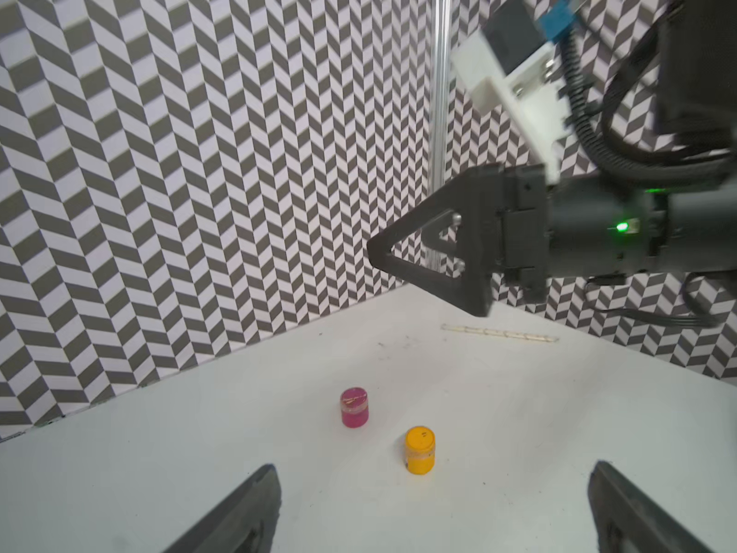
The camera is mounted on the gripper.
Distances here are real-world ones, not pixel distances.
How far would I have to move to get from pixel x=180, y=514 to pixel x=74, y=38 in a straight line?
Around 469 millimetres.
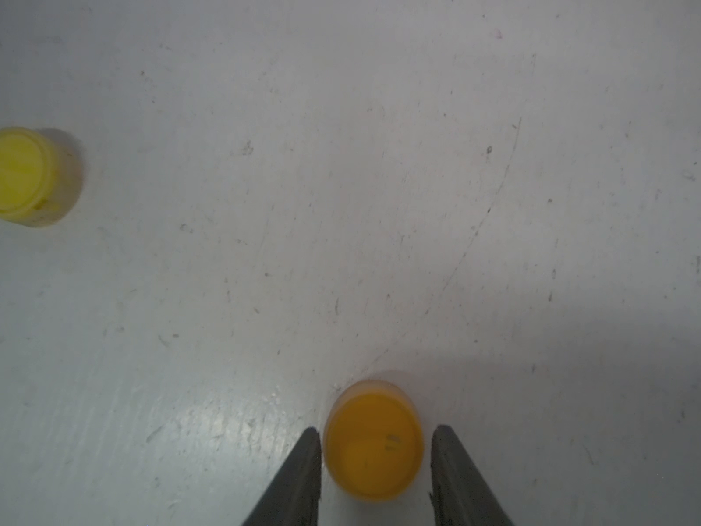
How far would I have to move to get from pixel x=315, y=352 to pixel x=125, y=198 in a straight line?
Around 98 millimetres.
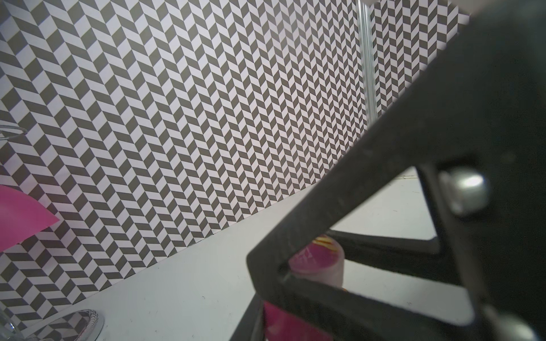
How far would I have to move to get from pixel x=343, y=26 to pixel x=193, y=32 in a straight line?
Around 472 millimetres.
